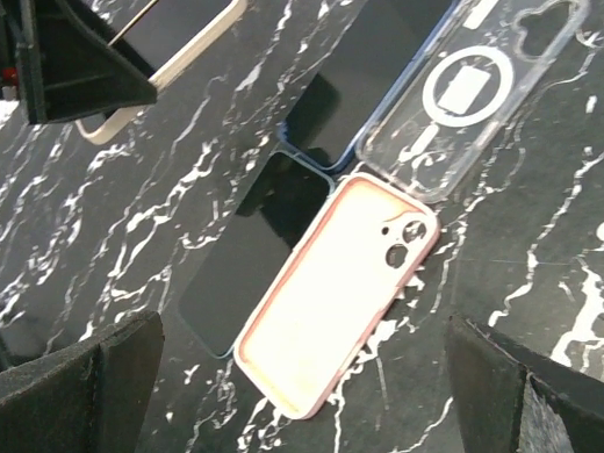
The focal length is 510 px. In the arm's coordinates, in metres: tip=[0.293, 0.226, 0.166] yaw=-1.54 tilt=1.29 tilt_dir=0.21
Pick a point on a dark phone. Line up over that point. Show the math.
Dark phone: pixel (146, 37)
Going straight down, the gripper lands at: (453, 381)
Gap right in the image ≈ -0.160 m
Gap up in the image ≈ 0.234 m
Image right, in the arm's axes = (cos(yaw), sin(yaw)) = (cos(-1.54), sin(-1.54)) = (0.031, -1.000)
Image up, in the arm's axes = (-sin(yaw), cos(yaw)) = (1.000, 0.031)
Move = gap right × image right + gap up × image up = -0.160 × (0.031, -1.000) + 0.234 × (1.000, 0.031) = (0.229, 0.167) m
Goal = tip + move = (0.293, 0.226) + (0.229, 0.167) = (0.522, 0.393) m
Length of the move = √(0.229² + 0.167²) = 0.283 m
Lined up already (within 0.02 m)? 0.283 ≥ 0.02, so no
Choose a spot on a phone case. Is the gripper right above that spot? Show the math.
Phone case: pixel (375, 228)
Going straight down, the gripper lands at: (453, 381)
Gap right in the image ≈ -0.038 m
Gap up in the image ≈ 0.097 m
Image right, in the arm's axes = (cos(yaw), sin(yaw)) = (cos(-1.54), sin(-1.54)) = (0.031, -1.000)
Image up, in the arm's axes = (-sin(yaw), cos(yaw)) = (1.000, 0.031)
Move = gap right × image right + gap up × image up = -0.038 × (0.031, -1.000) + 0.097 × (1.000, 0.031) = (0.096, 0.041) m
Goal = tip + move = (0.293, 0.226) + (0.096, 0.041) = (0.389, 0.267) m
Length of the move = √(0.096² + 0.041²) = 0.104 m
Lined up (within 0.02 m)? 0.104 ≥ 0.02, so no
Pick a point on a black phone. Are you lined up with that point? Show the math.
Black phone: pixel (280, 206)
Going straight down, the gripper lands at: (453, 381)
Gap right in the image ≈ -0.108 m
Gap up in the image ≈ 0.129 m
Image right, in the arm's axes = (cos(yaw), sin(yaw)) = (cos(-1.54), sin(-1.54)) = (0.031, -1.000)
Image up, in the arm's axes = (-sin(yaw), cos(yaw)) = (1.000, 0.031)
Move = gap right × image right + gap up × image up = -0.108 × (0.031, -1.000) + 0.129 × (1.000, 0.031) = (0.126, 0.112) m
Goal = tip + move = (0.293, 0.226) + (0.126, 0.112) = (0.419, 0.338) m
Length of the move = √(0.126² + 0.112²) = 0.169 m
Lined up (within 0.02 m)? 0.169 ≥ 0.02, so no
